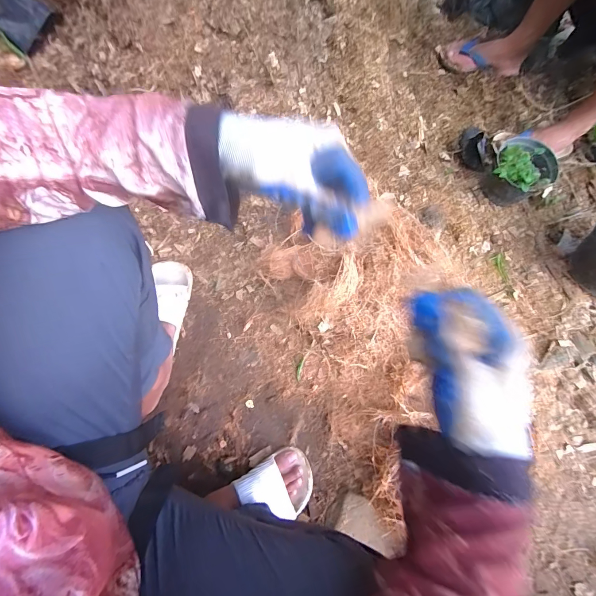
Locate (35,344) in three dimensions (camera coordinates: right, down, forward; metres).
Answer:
(-0.280, 0.050, 0.358)

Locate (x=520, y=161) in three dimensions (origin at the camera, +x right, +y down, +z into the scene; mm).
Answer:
(509, -312, 768)

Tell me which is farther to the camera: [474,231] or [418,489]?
[474,231]

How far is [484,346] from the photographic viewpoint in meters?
0.244

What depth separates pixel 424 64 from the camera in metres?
0.962

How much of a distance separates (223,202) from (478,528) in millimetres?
311

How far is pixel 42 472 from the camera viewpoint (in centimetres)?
28.2

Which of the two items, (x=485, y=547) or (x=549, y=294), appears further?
(x=549, y=294)

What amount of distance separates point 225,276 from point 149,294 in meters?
0.334

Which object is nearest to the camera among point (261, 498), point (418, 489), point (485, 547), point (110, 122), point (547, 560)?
point (485, 547)

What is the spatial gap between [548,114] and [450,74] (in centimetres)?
30.3

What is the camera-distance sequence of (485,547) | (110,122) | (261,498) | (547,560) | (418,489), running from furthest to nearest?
(547,560), (261,498), (418,489), (110,122), (485,547)

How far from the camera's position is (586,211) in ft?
2.840

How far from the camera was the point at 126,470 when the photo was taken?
0.420 m

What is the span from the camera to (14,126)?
0.243 meters

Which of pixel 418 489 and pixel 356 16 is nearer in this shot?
pixel 418 489

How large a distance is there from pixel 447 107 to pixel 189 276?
83.5cm

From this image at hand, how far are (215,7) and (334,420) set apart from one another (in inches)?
34.42

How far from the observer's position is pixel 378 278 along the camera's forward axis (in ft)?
2.295

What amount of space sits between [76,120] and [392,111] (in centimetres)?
73.9

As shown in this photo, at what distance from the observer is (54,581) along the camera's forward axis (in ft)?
0.667

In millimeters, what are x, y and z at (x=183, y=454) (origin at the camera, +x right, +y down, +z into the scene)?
(-230, 313, 671)

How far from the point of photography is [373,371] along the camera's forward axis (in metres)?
0.699
